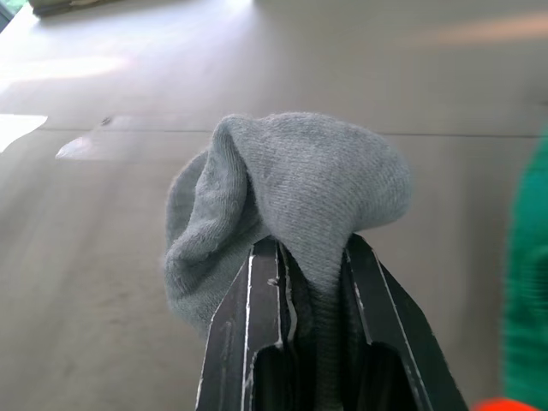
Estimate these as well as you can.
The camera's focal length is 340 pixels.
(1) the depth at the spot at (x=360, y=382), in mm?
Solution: About 61 millimetres from the camera.
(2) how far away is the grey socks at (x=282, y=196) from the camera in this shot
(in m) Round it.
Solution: Close to 0.08 metres.
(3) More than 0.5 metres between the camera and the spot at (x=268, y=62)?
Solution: no
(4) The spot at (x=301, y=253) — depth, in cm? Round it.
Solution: Close to 7 centimetres.
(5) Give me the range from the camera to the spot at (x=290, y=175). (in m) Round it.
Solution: The spot at (x=290, y=175) sits about 0.08 metres away.
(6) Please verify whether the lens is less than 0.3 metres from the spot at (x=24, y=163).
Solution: no
